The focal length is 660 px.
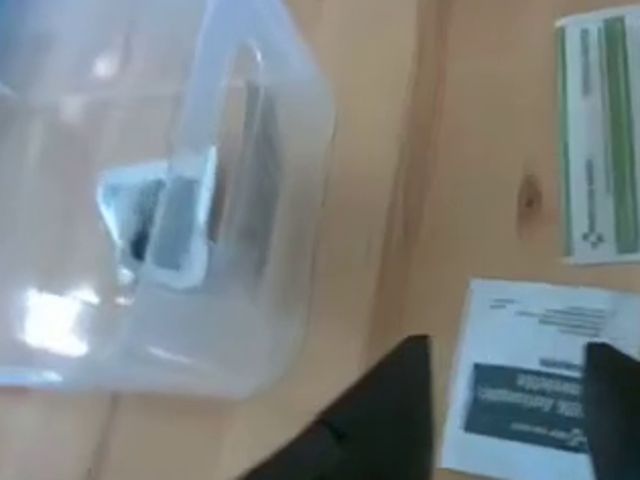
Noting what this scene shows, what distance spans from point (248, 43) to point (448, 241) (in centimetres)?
8.3

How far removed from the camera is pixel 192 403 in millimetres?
232

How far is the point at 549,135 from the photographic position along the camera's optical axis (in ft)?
0.670

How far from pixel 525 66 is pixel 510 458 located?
12.9 cm

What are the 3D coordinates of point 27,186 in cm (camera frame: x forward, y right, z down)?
(30.4, -11.9, -2.2)

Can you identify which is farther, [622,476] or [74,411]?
[74,411]

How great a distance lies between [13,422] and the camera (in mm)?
264

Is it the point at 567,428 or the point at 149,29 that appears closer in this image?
the point at 567,428

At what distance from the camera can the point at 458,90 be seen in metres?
0.226

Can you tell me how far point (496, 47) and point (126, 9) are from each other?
0.580 feet

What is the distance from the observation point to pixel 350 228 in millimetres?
227

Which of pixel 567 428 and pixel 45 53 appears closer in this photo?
pixel 567 428

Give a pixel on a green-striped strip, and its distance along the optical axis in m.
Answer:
(628,131), 0.192 m

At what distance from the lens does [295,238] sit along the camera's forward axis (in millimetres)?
218

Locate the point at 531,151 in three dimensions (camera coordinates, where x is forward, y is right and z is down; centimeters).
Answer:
(20.5, 6.8, -2.9)

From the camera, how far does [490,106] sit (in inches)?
8.57

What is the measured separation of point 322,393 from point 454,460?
48mm

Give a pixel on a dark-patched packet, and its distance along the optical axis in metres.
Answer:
(175, 218), 0.162 metres

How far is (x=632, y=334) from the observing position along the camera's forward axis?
17.1 cm
